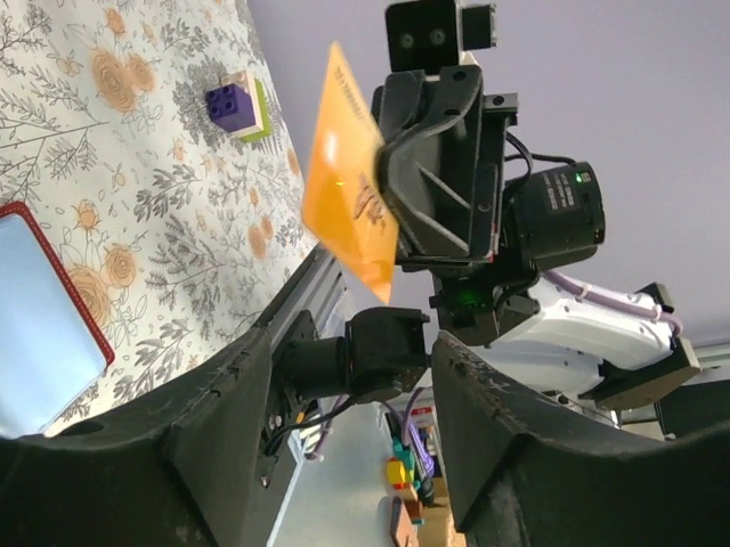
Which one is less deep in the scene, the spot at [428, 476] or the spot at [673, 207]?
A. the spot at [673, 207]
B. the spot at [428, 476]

A

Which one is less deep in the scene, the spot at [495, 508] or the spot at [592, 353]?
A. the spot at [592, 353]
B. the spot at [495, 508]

B

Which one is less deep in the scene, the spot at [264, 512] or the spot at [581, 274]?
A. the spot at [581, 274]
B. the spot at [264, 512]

B

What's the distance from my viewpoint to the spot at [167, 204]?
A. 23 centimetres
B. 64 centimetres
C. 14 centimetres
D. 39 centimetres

D

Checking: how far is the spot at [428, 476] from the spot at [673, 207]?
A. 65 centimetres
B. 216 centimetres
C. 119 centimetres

A

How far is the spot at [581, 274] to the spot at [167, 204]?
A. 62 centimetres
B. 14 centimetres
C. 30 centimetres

A

